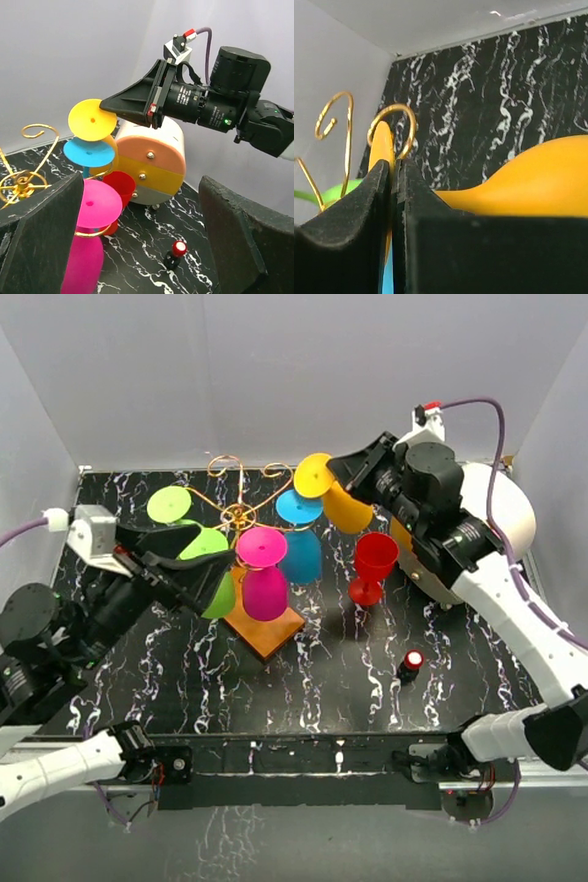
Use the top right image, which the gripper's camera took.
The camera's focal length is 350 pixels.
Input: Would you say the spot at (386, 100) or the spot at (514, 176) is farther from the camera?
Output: The spot at (386, 100).
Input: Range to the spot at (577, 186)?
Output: 17.7cm.
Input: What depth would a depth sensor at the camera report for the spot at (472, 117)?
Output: 66.5cm.
